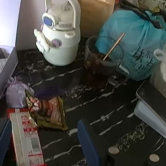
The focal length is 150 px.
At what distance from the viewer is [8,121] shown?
4.01 inches

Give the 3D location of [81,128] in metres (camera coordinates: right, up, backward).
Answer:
(0.000, -0.036, -0.111)

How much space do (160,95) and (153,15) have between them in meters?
0.214

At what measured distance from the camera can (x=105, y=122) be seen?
1.098ft

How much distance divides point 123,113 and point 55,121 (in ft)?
0.579

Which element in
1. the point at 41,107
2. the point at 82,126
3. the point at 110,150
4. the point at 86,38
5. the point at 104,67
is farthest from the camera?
the point at 86,38

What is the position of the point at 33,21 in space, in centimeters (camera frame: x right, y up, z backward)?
(-13.5, 17.5, -37.4)

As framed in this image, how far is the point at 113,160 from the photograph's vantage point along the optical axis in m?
0.075

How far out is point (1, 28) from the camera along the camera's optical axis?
326 millimetres

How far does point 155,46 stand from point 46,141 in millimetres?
339

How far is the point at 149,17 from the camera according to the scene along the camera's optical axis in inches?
12.44

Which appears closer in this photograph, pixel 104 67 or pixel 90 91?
pixel 104 67

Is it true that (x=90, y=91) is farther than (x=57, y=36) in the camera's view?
Yes

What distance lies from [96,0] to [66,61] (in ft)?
0.635

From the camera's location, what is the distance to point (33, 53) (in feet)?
1.390

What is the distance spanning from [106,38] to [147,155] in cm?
30.5

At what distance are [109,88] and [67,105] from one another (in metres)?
0.126

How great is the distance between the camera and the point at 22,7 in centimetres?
34.0

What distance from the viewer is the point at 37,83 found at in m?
0.361

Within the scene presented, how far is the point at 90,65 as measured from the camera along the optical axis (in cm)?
32.6

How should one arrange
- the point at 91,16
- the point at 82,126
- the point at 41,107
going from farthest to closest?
the point at 91,16 > the point at 41,107 > the point at 82,126

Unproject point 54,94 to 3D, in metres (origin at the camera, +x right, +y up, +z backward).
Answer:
(-0.064, -0.027, -0.331)

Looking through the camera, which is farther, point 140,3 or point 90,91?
point 140,3
